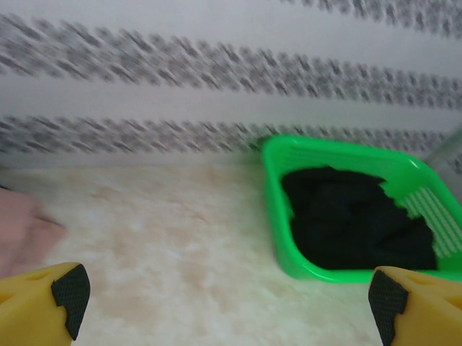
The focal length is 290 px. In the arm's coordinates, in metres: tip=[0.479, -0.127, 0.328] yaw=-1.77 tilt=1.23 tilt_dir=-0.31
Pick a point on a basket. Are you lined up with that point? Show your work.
Basket: pixel (273, 189)
Where the gripper would land, going straight down: below the image
Offset right in the image ≈ 0.130 m
Offset up in the image ≈ 0.239 m
Image right, in the arm's axes = (cos(yaw), sin(yaw)) = (cos(-1.77), sin(-1.77)) = (-0.198, -0.980)
Image up, in the arm's axes = (-sin(yaw), cos(yaw)) = (0.980, -0.198)
Move = offset right × image right + offset up × image up = 0.130 × (-0.198, -0.980) + 0.239 × (0.980, -0.198) = (0.208, -0.175) m
Target = tip + move = (0.479, -0.127) + (0.208, -0.175) = (0.687, -0.302) m
Length of the move = √(0.208² + (-0.175)²) = 0.272 m
Lined up (within 0.02 m)? 0.272 ≥ 0.02, so no
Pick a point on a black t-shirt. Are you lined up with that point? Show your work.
Black t-shirt: pixel (354, 225)
Where the gripper would land, going straight down: below the image
Offset right in the image ≈ 0.267 m
Offset up in the image ≈ 0.207 m
Image right, in the arm's axes = (cos(yaw), sin(yaw)) = (cos(-1.77), sin(-1.77)) = (-0.198, -0.980)
Image up, in the arm's axes = (-sin(yaw), cos(yaw)) = (0.980, -0.198)
Move = offset right × image right + offset up × image up = 0.267 × (-0.198, -0.980) + 0.207 × (0.980, -0.198) = (0.150, -0.303) m
Target = tip + move = (0.479, -0.127) + (0.150, -0.303) = (0.629, -0.430) m
Length of the move = √(0.150² + (-0.303)²) = 0.338 m
Lined up (within 0.02 m)? 0.338 ≥ 0.02, so no
